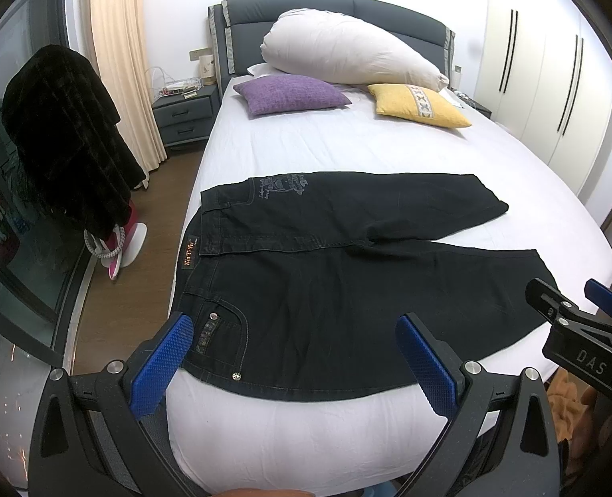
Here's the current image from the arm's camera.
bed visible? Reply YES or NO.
YES.
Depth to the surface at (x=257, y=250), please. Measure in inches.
16.2 inches.
